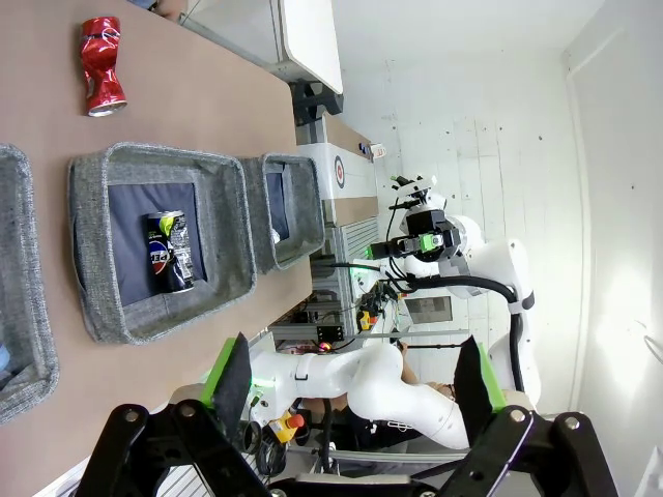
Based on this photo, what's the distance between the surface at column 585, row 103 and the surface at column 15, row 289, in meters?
Around 3.477 m.

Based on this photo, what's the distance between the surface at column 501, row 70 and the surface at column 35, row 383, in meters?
Around 3.549 m.

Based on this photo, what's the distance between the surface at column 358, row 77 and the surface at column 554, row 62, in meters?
Around 1.827 m.

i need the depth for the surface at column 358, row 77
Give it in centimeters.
Around 322.9 cm.

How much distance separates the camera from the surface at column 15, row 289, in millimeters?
Around 259 mm.

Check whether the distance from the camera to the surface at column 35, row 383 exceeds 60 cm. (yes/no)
No.

